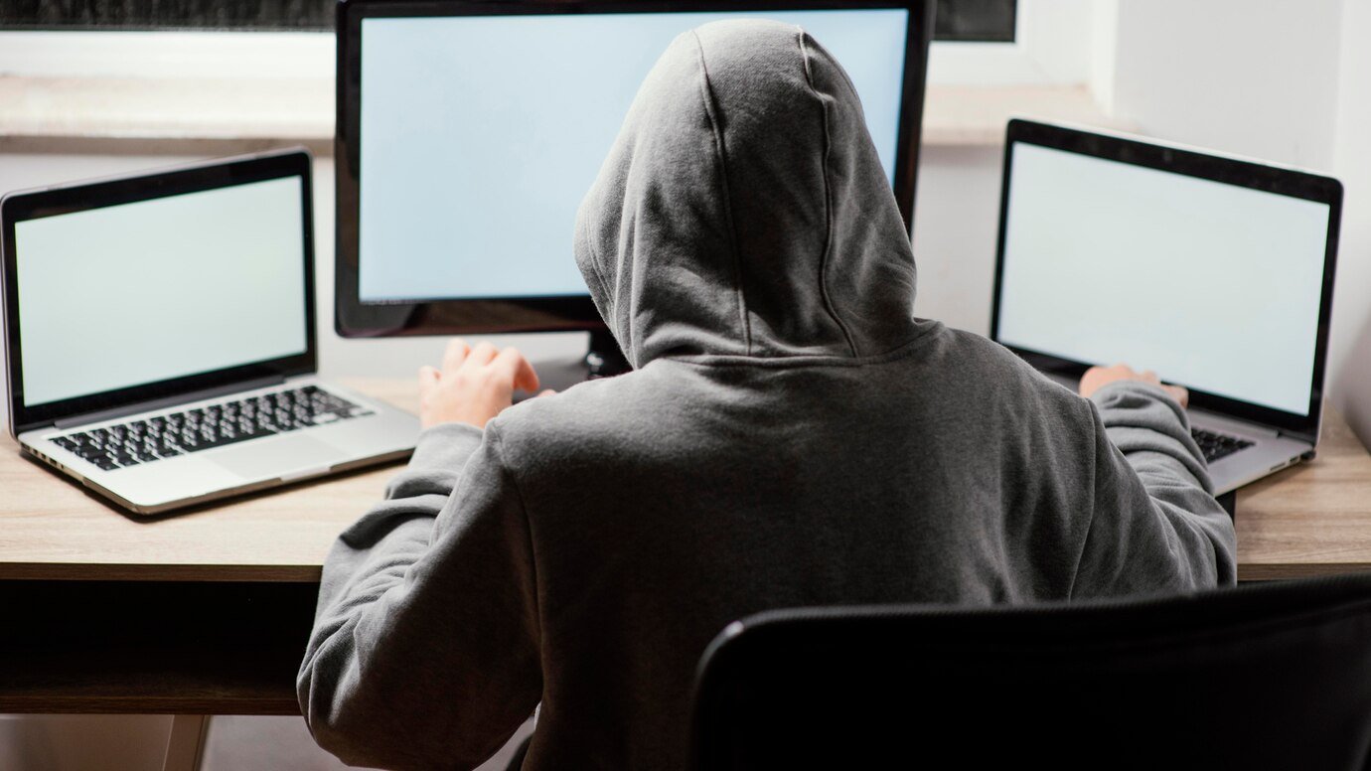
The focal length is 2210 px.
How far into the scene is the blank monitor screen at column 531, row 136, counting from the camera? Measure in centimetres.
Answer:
193.1cm from the camera.
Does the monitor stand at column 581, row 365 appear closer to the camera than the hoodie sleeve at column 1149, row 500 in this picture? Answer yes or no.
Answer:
No.
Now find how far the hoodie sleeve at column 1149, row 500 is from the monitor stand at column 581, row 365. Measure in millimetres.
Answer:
About 693mm.
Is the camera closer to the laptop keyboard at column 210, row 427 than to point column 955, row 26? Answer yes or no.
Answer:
Yes.
